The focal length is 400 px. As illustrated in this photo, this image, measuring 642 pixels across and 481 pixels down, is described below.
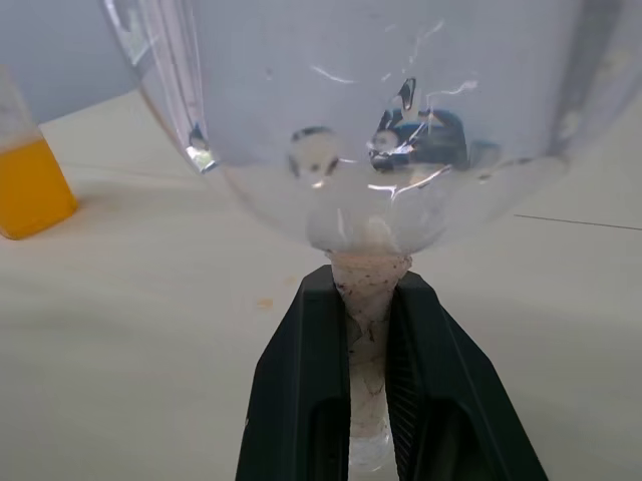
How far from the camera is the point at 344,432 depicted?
63 millimetres

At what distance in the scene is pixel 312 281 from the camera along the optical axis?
3.33 inches

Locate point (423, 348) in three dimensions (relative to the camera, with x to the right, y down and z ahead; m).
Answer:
(0.017, 0.017, 0.064)

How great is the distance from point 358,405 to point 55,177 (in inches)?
12.38

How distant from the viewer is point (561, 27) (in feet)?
0.426

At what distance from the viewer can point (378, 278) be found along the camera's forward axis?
7.4 cm

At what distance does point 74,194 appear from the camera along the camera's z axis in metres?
0.343

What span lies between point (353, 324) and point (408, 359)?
0.046 ft

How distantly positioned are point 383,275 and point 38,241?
0.988 feet

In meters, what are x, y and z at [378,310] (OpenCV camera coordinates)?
(0.011, 0.013, 0.076)

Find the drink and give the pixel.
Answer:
[31, 190]

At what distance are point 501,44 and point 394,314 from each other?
7.7 centimetres

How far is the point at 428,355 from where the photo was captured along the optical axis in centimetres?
6.3

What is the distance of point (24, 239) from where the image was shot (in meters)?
0.288

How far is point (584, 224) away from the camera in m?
0.193
